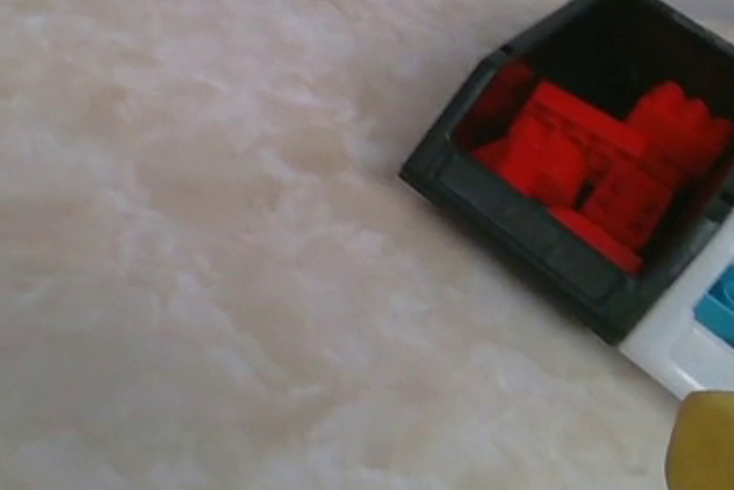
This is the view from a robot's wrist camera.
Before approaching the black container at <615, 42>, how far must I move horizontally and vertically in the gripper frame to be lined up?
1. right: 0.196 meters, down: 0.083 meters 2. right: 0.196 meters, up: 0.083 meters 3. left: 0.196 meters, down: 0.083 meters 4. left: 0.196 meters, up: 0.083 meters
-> 1.
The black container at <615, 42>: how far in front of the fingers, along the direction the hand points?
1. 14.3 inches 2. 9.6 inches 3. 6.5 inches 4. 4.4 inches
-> 1.
